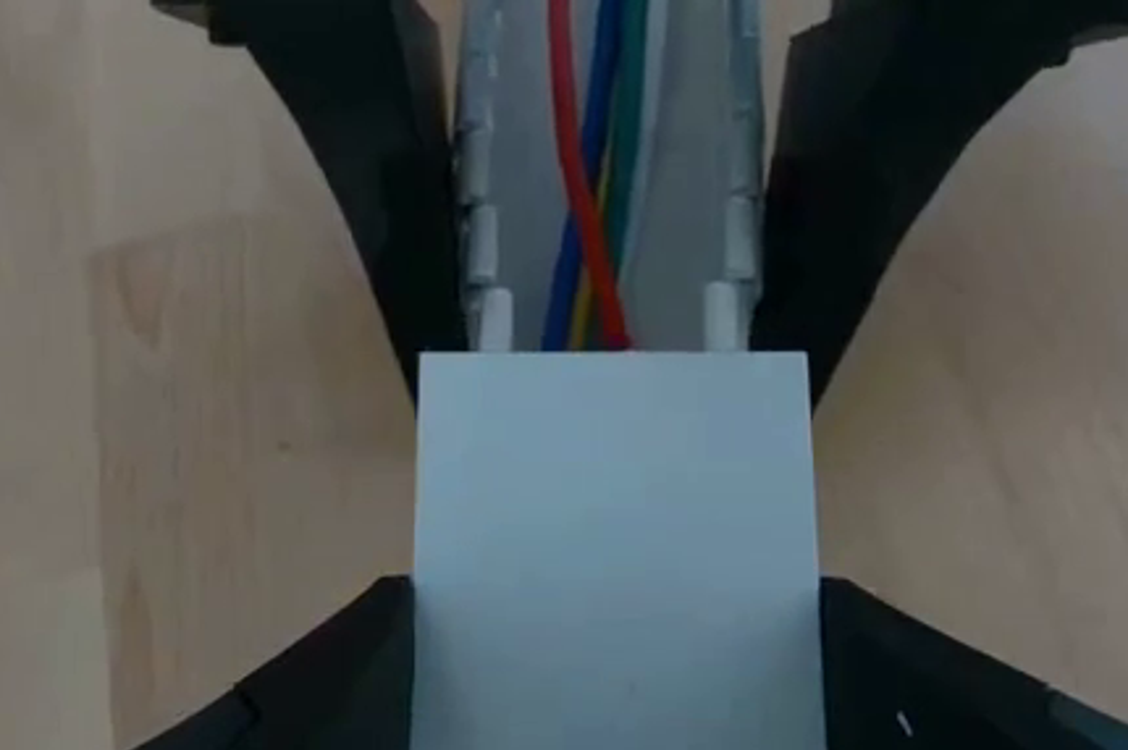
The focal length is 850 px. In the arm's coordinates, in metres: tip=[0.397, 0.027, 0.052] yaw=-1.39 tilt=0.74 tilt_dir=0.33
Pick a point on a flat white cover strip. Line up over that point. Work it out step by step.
Flat white cover strip: at (617, 630)
Going straight down, the gripper lands at: (605, 619)
Gap right in the picture ≈ 0.002 m
Gap up in the picture ≈ -0.003 m
Picture right, in the arm's axes = (cos(yaw), sin(yaw)) = (cos(-1.39), sin(-1.39)) = (0.180, -0.984)
Picture up, in the arm's axes = (-sin(yaw), cos(yaw)) = (0.984, 0.180)
Move = gap right × picture right + gap up × picture up = 0.002 × (0.180, -0.984) + (-0.003) × (0.984, 0.180) = (-0.003, -0.003) m
Target = tip + move = (0.397, 0.027) + (-0.003, -0.003) = (0.394, 0.024) m
Distance to move = √((-0.003)² + (-0.003)²) = 0.004 m
Lined up already (within 0.02 m)? 0.004 < 0.02, so yes
